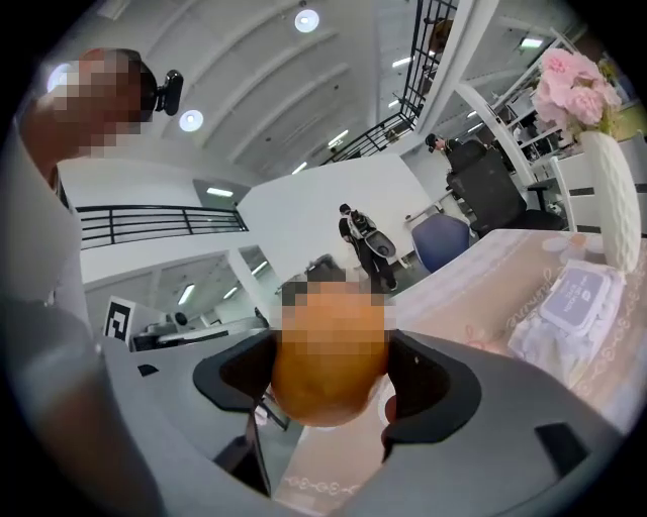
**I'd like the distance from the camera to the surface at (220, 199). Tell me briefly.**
Depth: 4.03 m.

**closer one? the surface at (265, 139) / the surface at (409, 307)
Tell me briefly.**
Going with the surface at (409, 307).

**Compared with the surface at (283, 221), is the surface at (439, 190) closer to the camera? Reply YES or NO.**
NO

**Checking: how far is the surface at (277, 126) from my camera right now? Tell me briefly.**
4.28 m from the camera.

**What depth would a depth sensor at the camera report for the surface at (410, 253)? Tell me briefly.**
Somewhere near 2.87 m.

